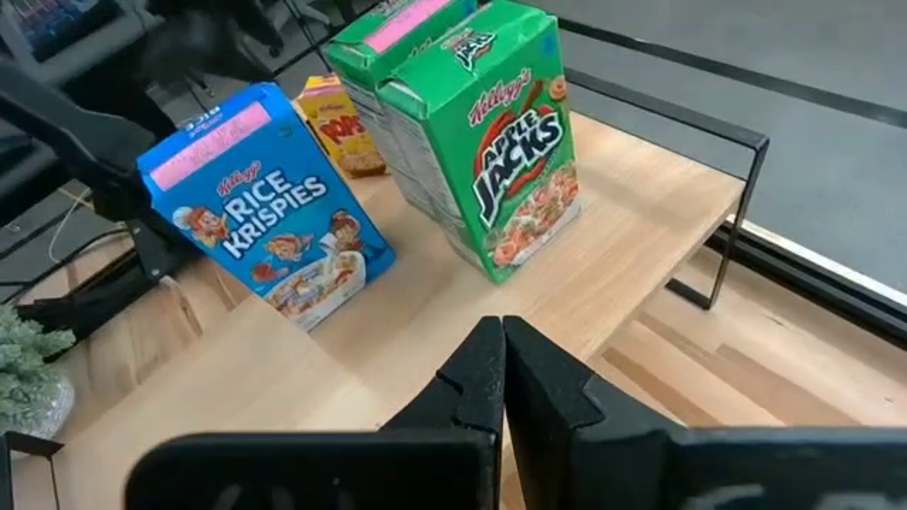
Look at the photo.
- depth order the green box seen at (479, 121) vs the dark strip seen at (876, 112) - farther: dark strip
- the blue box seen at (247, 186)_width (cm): 7.1
